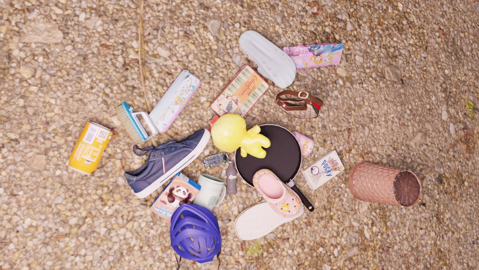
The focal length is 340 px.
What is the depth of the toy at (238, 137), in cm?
108.3
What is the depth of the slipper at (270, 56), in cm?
118.5
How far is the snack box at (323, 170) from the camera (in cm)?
125.5
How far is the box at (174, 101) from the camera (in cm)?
109.8
